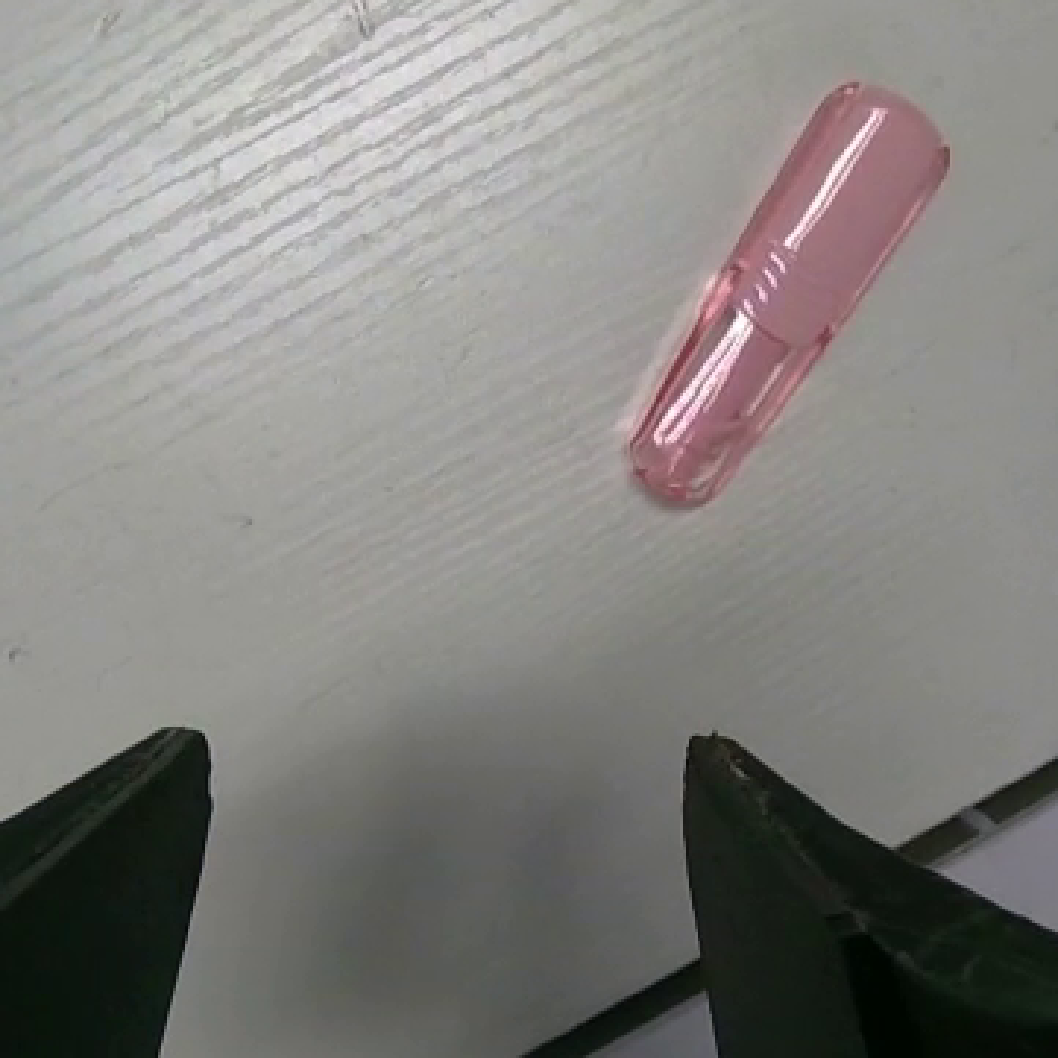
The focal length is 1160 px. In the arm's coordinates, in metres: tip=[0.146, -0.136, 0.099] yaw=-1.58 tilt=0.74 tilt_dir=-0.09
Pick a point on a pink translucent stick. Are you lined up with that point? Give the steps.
Pink translucent stick: pixel (866, 165)
Where the gripper would land if lowered straight down: (425, 645)
Gap right in the image ≈ 0.084 m
Gap up in the image ≈ 0.095 m
Image right, in the arm's axes = (cos(yaw), sin(yaw)) = (cos(-1.58), sin(-1.58)) = (-0.009, -1.000)
Image up, in the arm's axes = (-sin(yaw), cos(yaw)) = (1.000, -0.009)
Move = gap right × image right + gap up × image up = 0.084 × (-0.009, -1.000) + 0.095 × (1.000, -0.009) = (0.094, -0.085) m
Target = tip + move = (0.146, -0.136) + (0.094, -0.085) = (0.240, -0.221) m
Length of the move = √(0.094² + (-0.085)²) = 0.127 m
Lined up (within 0.02 m)? 0.127 ≥ 0.02, so no
